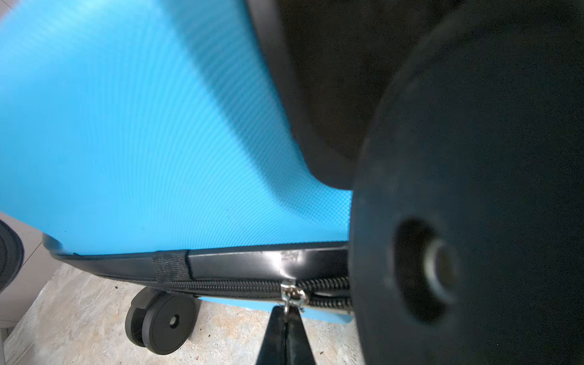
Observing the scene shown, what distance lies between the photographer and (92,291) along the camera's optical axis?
13.91 inches

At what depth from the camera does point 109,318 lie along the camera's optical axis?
299mm

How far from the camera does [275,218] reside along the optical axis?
75mm

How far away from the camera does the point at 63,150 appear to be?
72 millimetres

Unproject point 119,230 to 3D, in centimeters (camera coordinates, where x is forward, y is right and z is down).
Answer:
(10.7, -9.3, 2.4)

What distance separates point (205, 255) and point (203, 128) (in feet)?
0.224

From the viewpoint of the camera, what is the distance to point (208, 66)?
4.7 cm

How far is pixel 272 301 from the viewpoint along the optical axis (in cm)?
9.9

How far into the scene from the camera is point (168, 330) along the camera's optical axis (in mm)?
216

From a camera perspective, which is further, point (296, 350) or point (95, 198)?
point (95, 198)

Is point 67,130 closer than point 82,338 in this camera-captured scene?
Yes

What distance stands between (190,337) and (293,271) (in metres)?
0.223

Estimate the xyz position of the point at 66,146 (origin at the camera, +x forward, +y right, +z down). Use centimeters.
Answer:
(7.1, -8.0, -1.2)

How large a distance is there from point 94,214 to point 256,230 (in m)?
0.083

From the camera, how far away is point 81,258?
0.455 feet

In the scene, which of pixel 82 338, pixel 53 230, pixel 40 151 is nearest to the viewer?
pixel 40 151

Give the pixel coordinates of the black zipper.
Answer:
(231, 284)
